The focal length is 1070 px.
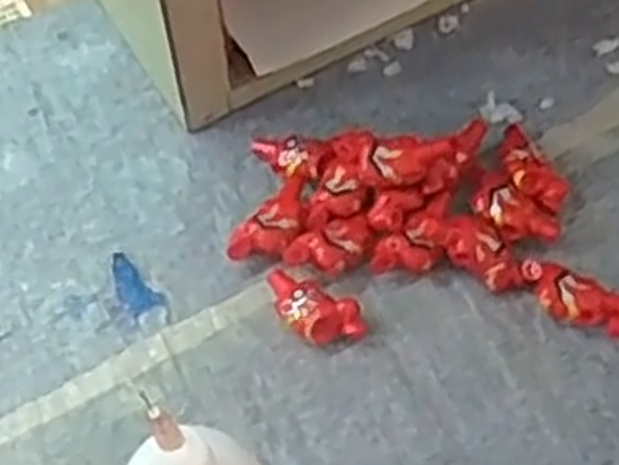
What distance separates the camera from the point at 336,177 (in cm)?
37.7

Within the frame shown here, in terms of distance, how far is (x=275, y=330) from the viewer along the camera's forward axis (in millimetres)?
365

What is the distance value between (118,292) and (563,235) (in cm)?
15.9

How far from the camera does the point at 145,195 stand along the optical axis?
1.290 ft

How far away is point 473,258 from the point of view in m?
0.363

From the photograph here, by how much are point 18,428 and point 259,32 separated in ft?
0.578

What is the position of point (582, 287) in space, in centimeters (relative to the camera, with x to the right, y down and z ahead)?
(9.2, 1.8, 35.6)

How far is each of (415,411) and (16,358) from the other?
0.445ft

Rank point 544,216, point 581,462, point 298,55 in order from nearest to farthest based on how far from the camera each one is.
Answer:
point 581,462 → point 544,216 → point 298,55

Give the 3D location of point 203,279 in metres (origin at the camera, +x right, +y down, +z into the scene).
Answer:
(-0.037, 0.017, 0.375)

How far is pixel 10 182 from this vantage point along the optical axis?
0.397 m

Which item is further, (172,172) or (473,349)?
(172,172)

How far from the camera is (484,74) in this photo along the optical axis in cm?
42.0

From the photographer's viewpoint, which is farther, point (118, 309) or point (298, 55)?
point (298, 55)

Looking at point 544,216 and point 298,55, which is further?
point 298,55

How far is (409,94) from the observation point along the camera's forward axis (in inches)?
16.32

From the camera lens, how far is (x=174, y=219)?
1.272 feet

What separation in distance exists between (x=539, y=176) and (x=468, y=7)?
0.091m

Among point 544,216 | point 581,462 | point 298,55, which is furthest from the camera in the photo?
point 298,55

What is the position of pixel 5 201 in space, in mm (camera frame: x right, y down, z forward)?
(-111, -11, 392)

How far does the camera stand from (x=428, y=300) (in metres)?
0.369

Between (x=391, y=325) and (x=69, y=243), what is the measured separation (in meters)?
0.119

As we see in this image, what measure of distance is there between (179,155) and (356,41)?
0.085m
